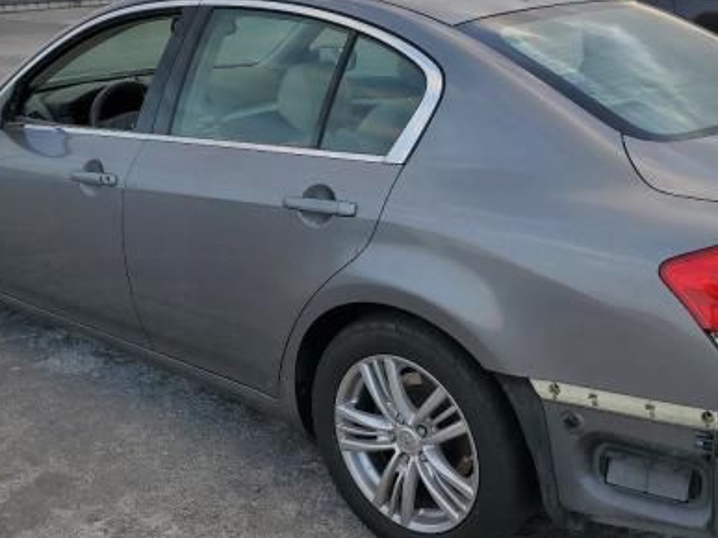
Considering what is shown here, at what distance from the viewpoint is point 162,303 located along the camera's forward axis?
327 centimetres

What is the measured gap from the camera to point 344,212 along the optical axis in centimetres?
262

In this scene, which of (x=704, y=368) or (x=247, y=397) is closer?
(x=704, y=368)

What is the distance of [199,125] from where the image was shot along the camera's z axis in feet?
10.4

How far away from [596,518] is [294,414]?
3.44 ft

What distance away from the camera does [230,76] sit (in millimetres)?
3187

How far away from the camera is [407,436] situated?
8.63 feet

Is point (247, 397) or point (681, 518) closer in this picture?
point (681, 518)

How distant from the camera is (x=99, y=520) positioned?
300cm

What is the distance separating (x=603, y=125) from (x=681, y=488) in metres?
0.91

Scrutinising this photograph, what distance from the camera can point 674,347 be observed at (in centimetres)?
205

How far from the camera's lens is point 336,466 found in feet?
9.38

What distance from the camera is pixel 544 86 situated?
2493 millimetres

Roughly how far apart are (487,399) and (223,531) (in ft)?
3.35

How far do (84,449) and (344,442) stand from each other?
1112 millimetres

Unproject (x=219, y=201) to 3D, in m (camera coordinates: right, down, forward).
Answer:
(-0.43, -0.21, 2.96)

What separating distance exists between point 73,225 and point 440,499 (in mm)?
1755

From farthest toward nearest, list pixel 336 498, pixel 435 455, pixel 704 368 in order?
pixel 336 498 > pixel 435 455 > pixel 704 368

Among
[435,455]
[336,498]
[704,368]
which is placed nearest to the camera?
[704,368]

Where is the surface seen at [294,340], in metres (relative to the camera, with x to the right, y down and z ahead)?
(-0.19, 0.21, 2.83)

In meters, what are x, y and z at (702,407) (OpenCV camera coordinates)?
(0.75, 0.30, 2.04)

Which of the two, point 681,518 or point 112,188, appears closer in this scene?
point 681,518

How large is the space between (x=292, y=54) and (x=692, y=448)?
5.62ft
